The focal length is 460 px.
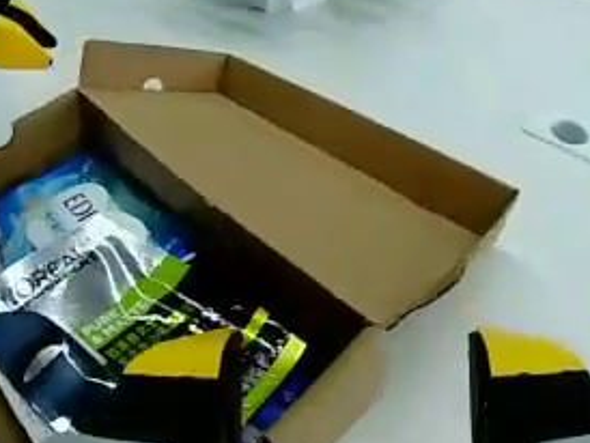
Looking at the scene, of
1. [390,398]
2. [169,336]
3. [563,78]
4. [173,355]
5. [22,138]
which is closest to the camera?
[173,355]

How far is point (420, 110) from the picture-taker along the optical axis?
1.393 feet

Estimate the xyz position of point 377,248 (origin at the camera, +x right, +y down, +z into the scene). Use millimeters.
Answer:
(43, 15, 236)

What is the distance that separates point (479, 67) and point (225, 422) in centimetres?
51.1

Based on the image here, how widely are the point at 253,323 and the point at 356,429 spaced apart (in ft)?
0.265

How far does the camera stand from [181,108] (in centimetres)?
35.5

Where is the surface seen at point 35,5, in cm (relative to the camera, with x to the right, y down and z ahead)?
(-60.6, -44.6, 81.8)

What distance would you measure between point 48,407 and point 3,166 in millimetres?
211

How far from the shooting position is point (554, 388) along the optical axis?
76 millimetres

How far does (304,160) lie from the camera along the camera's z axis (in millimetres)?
330

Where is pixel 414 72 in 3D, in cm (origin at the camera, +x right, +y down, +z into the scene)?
(13.5, -16.9, 48.2)

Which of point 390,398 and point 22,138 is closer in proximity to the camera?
point 390,398

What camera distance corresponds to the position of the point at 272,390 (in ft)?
0.637

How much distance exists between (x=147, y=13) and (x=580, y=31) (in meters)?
0.711

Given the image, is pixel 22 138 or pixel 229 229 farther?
pixel 22 138

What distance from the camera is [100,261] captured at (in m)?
0.250

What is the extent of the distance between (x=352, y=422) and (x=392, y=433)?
26mm

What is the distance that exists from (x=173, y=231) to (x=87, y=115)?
5.28 inches

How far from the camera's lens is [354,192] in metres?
0.304

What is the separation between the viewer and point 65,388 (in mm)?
178

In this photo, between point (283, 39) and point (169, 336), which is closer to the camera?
point (169, 336)

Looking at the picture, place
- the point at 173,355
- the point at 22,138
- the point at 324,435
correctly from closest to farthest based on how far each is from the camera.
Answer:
the point at 173,355
the point at 324,435
the point at 22,138

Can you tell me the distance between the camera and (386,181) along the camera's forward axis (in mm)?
328
